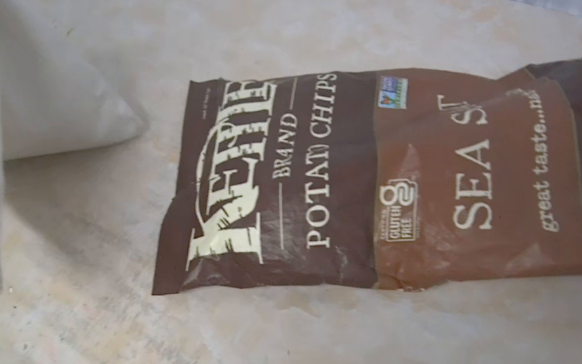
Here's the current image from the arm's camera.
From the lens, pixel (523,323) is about 25 centimetres away.
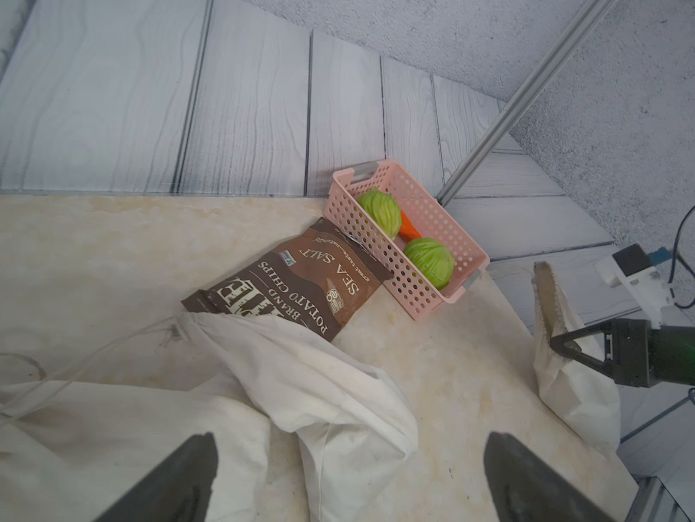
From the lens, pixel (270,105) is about 49 centimetres away.
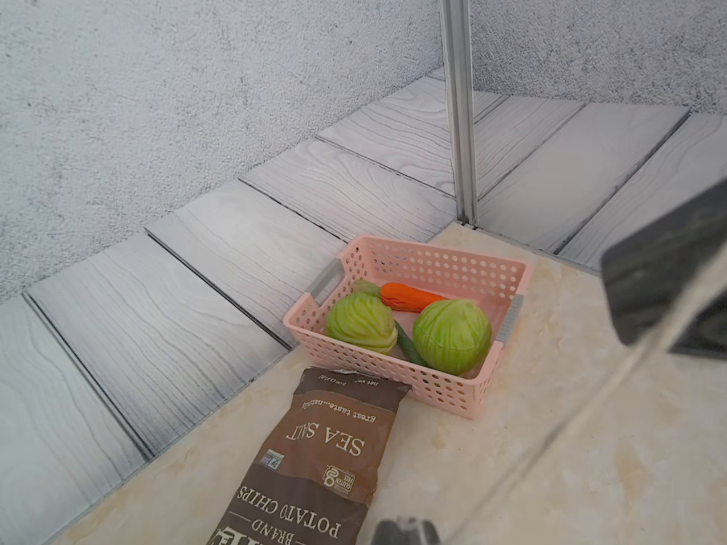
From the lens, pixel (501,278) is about 51 centimetres away.
